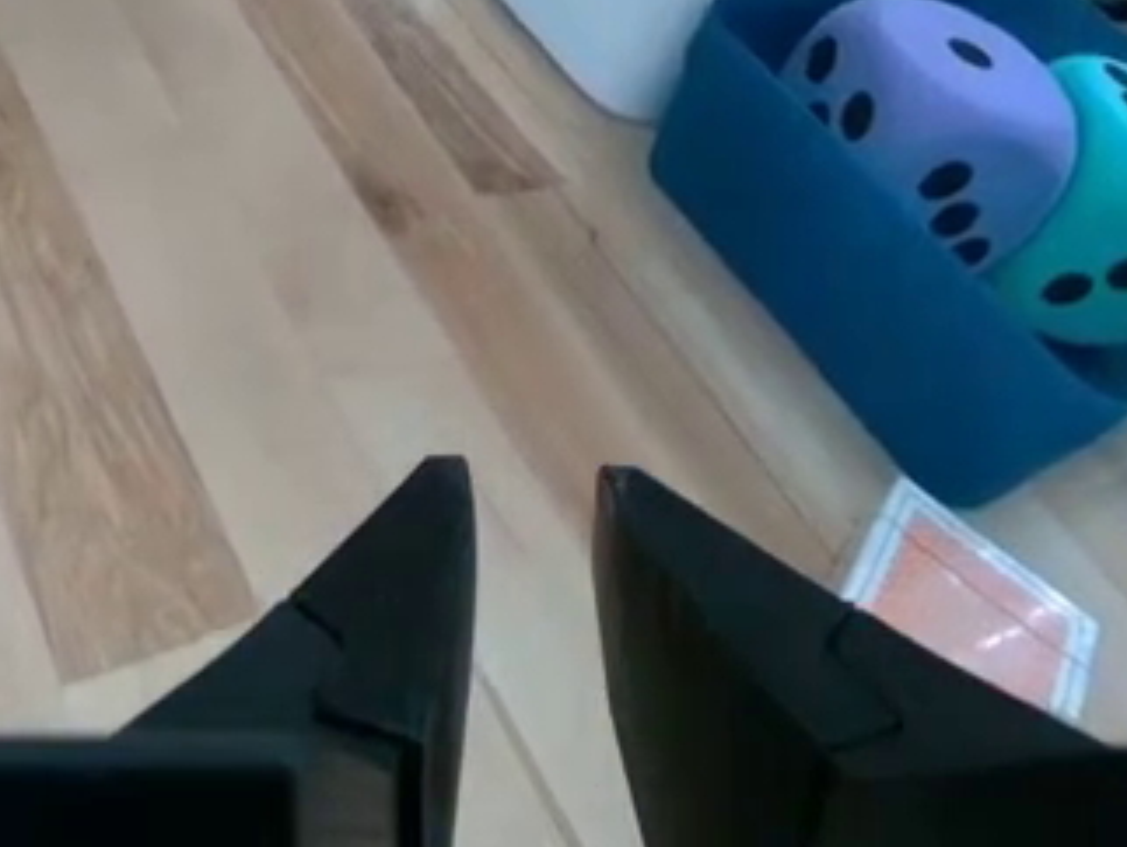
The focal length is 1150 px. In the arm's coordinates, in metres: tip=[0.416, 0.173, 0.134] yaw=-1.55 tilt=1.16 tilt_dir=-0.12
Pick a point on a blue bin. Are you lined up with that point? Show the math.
Blue bin: at (901, 278)
Where the gripper would land if lowered straight down: below the image
Error right in the image ≈ 0.169 m
Error up in the image ≈ 0.186 m
Image right, in the arm's axes = (cos(yaw), sin(yaw)) = (cos(-1.55), sin(-1.55)) = (0.021, -1.000)
Image up, in the arm's axes = (-sin(yaw), cos(yaw)) = (1.000, 0.021)
Move = error right * image right + error up * image up = 0.169 * (0.021, -1.000) + 0.186 * (1.000, 0.021) = (0.190, -0.165) m
New position = tip + move = (0.416, 0.173) + (0.190, -0.165) = (0.606, 0.008) m
Distance to move = sqrt(0.190^2 + (-0.165)^2) = 0.252 m
Lined up (within 0.02 m)? 0.252 >= 0.02, so no
